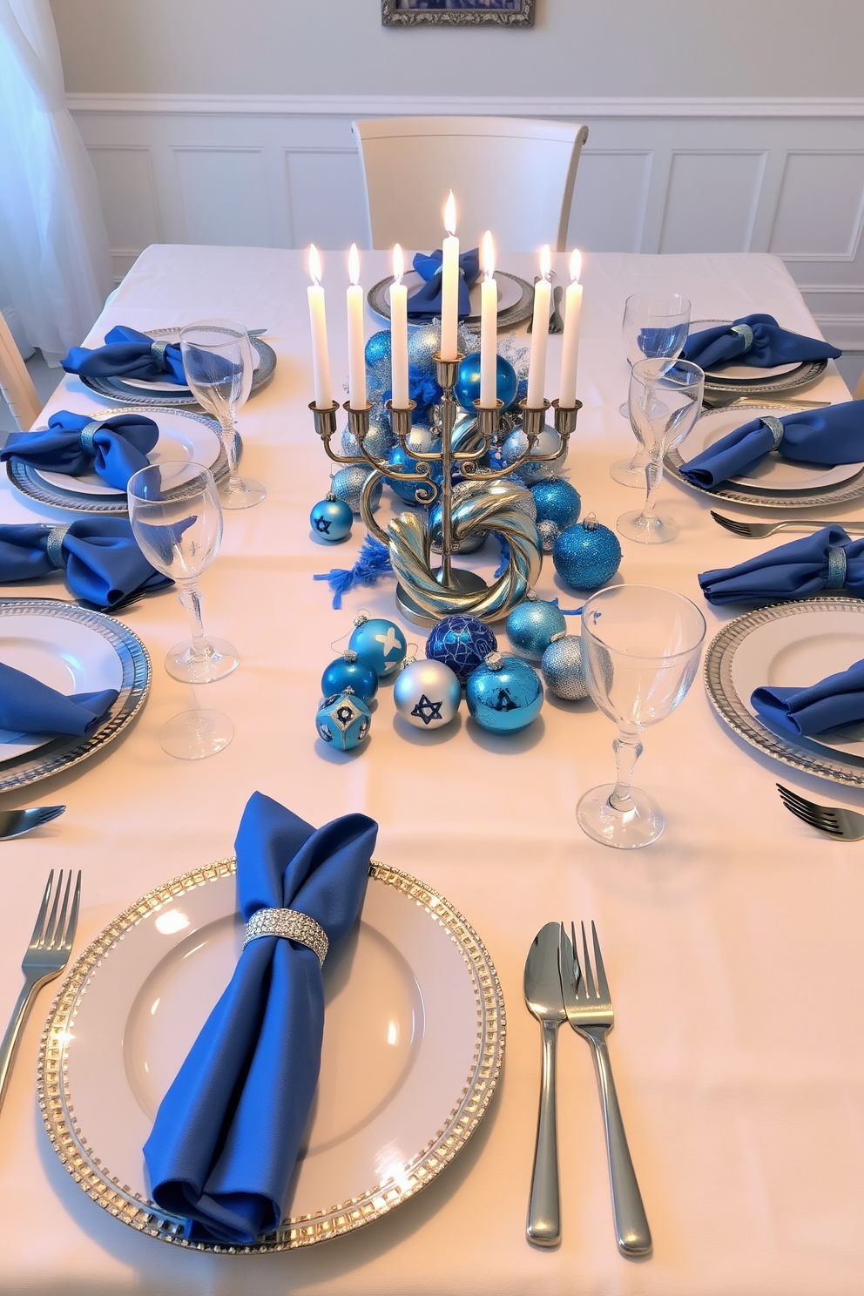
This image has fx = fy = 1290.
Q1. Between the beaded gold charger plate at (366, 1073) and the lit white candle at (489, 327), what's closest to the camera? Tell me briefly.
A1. The beaded gold charger plate is in front.

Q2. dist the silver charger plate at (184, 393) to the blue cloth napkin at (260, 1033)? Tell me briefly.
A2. I get 1050 millimeters.

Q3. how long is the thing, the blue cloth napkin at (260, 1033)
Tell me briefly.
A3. I'd say 293 millimeters.

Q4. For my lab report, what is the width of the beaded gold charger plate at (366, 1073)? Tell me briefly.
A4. I'd put it at 323 millimeters.

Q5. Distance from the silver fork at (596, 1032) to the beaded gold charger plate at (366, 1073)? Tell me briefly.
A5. 169 millimeters or so.

